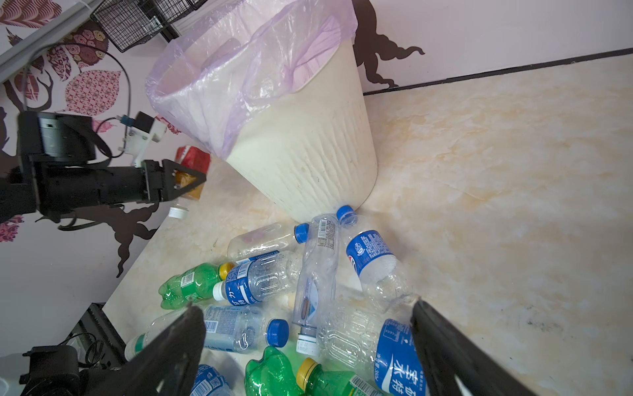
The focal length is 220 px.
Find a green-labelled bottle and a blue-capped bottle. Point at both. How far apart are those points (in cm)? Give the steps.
Green-labelled bottle: at (190, 286), depth ≈ 40.6 cm
Blue-capped bottle: at (379, 268), depth ≈ 27.5 cm
Offset in the image plane ≈ 31.3 cm
Depth offset = 40.6 − 27.5 = 13.1 cm
Distance = √(offset in the image plane² + depth offset²) = √(31.3² + 13.1²) = 33.9 cm
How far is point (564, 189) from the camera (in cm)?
28.1
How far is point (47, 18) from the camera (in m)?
0.52
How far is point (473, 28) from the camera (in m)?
0.43
